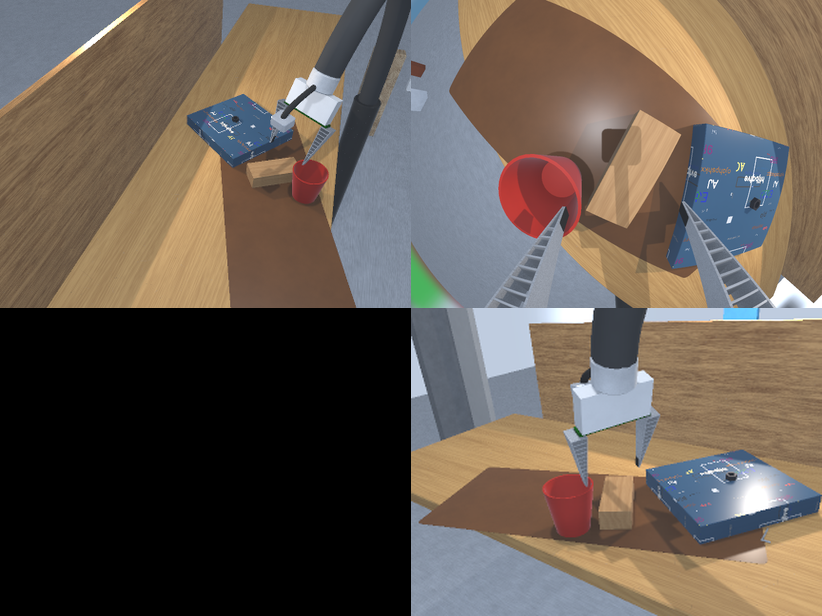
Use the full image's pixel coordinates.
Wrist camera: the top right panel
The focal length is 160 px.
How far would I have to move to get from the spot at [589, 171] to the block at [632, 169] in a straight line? 6.7 cm
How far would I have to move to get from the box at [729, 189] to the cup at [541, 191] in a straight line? 27.1 cm
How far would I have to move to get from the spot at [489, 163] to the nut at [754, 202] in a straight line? 130.9 cm
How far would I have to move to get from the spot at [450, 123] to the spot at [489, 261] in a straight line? 131.8 cm
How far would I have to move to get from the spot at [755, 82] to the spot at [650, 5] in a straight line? 24.5 cm
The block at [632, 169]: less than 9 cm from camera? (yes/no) no
